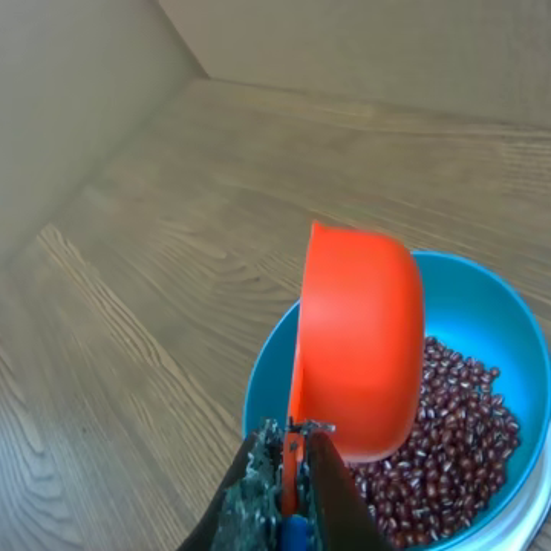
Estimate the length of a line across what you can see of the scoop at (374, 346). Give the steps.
True size ≈ 3.2 cm
Opposite edges: (297, 339), (421, 351)
Size in the image = √((421 - 297)² + (351 - 339)²) = 125 px
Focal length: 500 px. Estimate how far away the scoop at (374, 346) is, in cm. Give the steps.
Distance = focal length × true size / size in the image = 500 × 3.2 / 125 = 12.8 cm
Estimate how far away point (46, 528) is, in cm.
45.3
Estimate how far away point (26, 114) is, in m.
0.805
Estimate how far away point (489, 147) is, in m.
0.464
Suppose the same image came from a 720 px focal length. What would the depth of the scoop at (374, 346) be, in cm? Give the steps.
Distance = focal length × true size / size in the image = 720 × 3.2 / 125 = 18.4 cm
